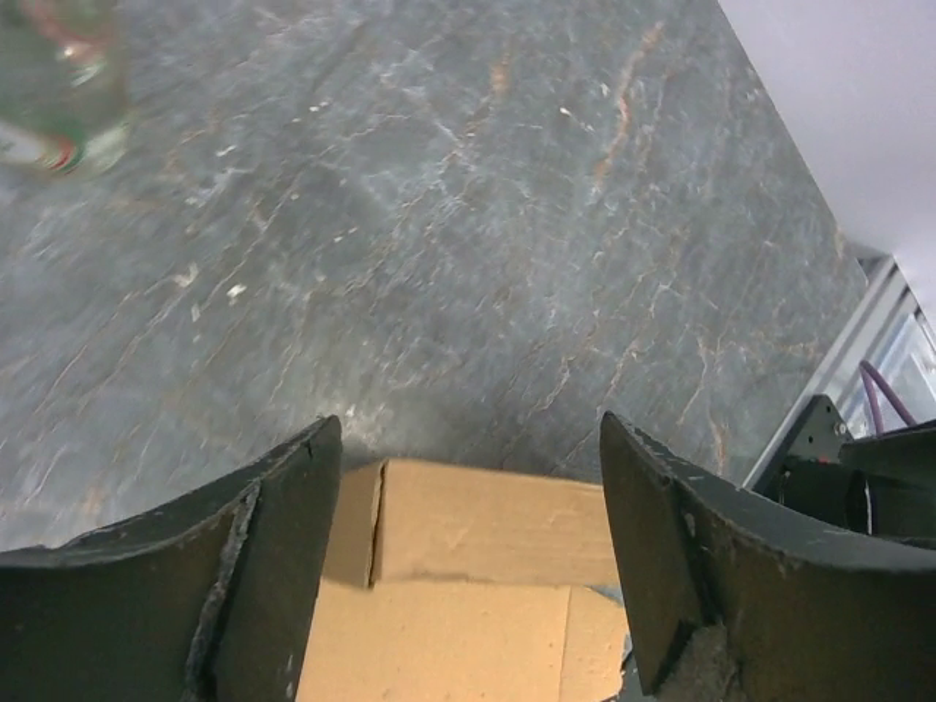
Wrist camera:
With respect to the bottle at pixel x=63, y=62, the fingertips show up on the right side of the frame.
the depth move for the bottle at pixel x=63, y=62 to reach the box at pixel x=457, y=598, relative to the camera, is farther
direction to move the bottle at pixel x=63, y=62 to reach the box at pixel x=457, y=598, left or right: right
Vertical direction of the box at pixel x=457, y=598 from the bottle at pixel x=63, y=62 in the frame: down
